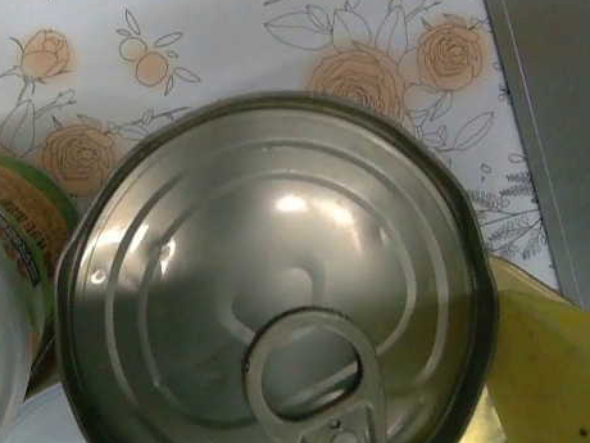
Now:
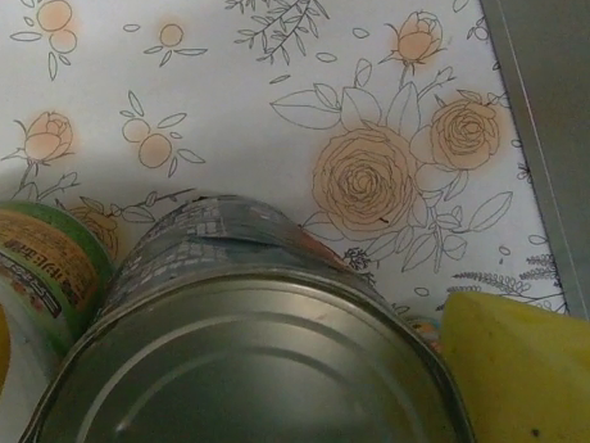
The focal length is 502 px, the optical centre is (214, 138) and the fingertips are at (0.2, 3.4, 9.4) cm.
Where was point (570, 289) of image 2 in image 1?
[546, 205]
